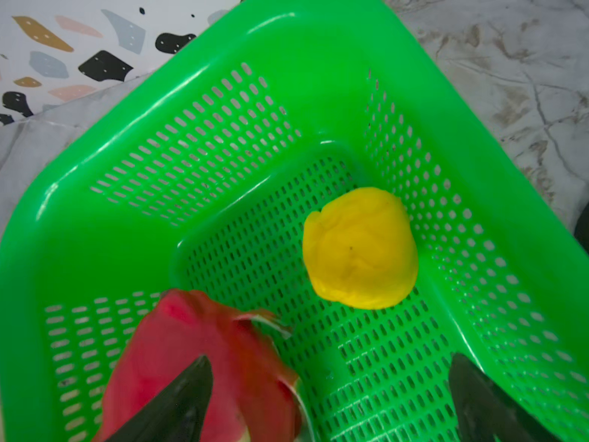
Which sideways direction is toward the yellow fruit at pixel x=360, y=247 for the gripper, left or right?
right
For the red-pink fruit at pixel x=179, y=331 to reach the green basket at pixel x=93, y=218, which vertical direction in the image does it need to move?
up
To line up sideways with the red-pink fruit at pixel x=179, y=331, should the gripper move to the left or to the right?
left
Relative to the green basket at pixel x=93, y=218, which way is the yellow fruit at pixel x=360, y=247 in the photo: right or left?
right
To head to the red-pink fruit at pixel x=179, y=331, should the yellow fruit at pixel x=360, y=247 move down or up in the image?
down
